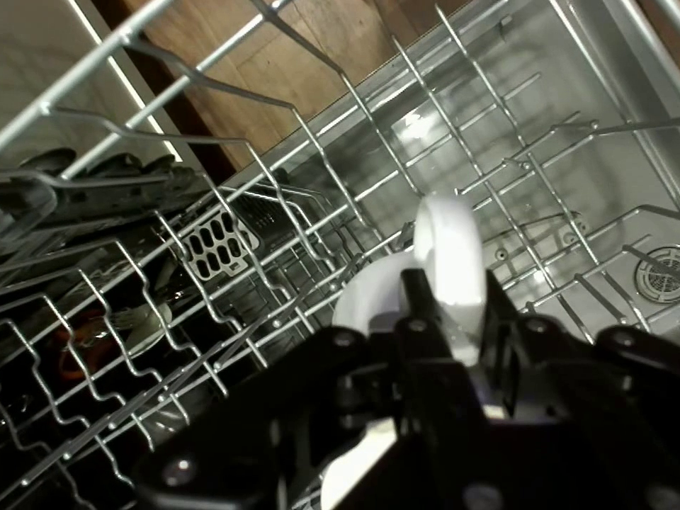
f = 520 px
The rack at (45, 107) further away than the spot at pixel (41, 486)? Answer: No.
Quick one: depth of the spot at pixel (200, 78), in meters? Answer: ~0.224 m.
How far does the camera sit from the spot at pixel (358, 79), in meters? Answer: ~0.932 m.
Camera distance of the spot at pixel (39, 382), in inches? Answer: ~16.6 in.
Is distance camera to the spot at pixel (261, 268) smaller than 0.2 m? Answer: No.
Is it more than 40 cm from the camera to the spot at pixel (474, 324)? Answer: No.
